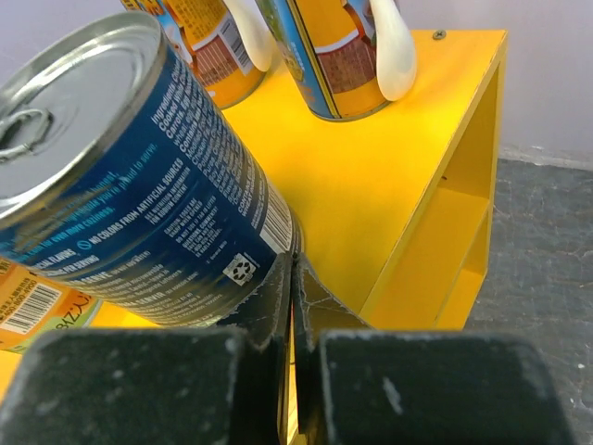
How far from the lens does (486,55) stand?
0.647 feet

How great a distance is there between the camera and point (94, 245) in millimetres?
97

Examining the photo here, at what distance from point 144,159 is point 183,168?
0.012 metres

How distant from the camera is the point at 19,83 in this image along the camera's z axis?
0.387 feet

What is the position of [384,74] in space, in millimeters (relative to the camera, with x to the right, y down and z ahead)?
(44, -74, 179)

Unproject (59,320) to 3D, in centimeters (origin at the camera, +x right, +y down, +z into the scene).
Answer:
(-12.9, 5.3, 19.5)

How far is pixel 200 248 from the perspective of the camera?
116 mm

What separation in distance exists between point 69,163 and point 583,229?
557 millimetres

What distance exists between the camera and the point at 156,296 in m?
0.122

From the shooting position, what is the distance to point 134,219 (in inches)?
3.82

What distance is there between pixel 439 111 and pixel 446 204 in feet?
0.538

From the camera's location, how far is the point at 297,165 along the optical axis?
0.211m

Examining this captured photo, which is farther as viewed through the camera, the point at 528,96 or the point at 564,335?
the point at 528,96

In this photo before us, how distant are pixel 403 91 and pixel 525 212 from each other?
401 mm

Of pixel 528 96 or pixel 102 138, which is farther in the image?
pixel 528 96

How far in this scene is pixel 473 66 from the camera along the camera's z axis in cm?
19.7

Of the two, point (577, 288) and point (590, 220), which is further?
point (590, 220)

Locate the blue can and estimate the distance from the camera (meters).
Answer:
[130,185], 0.091 meters
